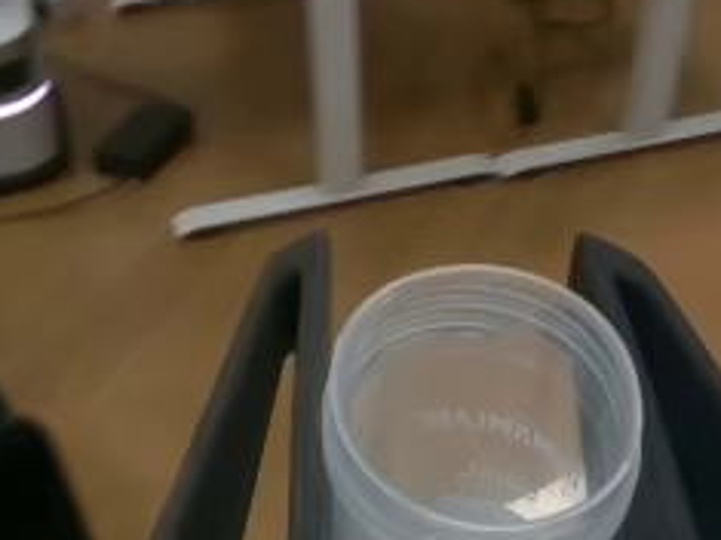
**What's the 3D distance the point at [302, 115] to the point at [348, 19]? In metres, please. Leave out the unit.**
0.5

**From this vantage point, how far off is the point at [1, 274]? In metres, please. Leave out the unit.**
1.6

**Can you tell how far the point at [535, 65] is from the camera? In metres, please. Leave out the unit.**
2.1

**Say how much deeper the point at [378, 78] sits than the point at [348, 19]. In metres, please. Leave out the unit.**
0.6

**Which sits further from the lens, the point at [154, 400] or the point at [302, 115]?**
point at [302, 115]

